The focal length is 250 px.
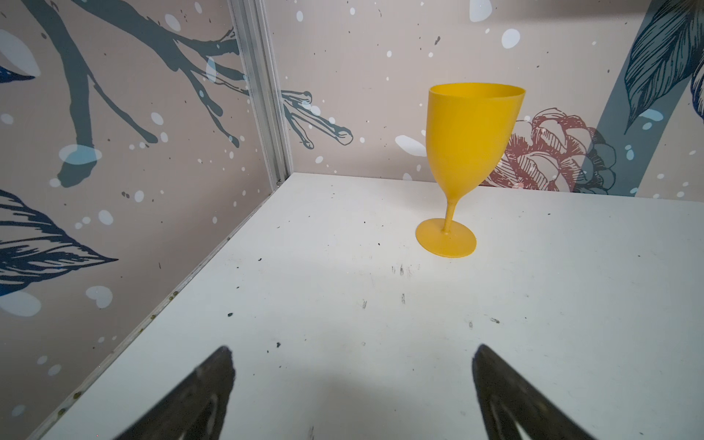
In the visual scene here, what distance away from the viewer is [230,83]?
1.312ft

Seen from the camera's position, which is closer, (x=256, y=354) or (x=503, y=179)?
(x=256, y=354)

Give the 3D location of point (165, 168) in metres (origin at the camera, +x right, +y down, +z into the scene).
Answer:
(-0.233, -0.054, 0.312)

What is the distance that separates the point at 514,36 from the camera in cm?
35.7

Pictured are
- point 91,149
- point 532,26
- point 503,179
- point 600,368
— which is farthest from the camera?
point 503,179

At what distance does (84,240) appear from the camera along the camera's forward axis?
0.240 meters

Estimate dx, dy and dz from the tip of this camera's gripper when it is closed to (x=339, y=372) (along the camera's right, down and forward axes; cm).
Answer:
(-0.8, 6.8, 10.4)

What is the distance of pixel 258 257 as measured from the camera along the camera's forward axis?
31.0cm

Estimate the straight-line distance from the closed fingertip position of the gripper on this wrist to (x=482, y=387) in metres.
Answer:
0.048

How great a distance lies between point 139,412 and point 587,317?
1.244ft

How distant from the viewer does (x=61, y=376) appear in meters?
0.232

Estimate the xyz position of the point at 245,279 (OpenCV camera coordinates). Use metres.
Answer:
(-0.120, 0.069, 0.282)

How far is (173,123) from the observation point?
0.316 meters

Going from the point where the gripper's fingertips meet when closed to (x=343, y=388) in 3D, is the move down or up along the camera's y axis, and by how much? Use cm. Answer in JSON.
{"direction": "down", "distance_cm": 7.3}

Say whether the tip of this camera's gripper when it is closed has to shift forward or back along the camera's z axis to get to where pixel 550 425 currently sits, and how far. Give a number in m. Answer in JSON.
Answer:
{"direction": "back", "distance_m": 0.034}

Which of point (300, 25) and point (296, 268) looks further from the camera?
point (300, 25)

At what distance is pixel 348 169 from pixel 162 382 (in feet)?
1.350

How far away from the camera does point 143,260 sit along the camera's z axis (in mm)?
295

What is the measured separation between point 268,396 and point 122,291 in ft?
0.711

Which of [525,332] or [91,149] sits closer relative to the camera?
[525,332]

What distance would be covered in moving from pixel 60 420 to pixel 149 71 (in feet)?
1.023

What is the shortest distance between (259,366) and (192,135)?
0.976 feet

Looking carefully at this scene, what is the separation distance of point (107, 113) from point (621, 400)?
49.4 cm

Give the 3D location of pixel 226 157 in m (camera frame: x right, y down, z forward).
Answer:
(-0.205, -0.089, 0.409)

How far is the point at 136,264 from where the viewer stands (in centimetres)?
28.7

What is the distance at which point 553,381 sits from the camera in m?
0.186

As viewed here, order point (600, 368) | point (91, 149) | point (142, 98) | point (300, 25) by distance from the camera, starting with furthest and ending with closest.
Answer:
point (300, 25) → point (142, 98) → point (91, 149) → point (600, 368)
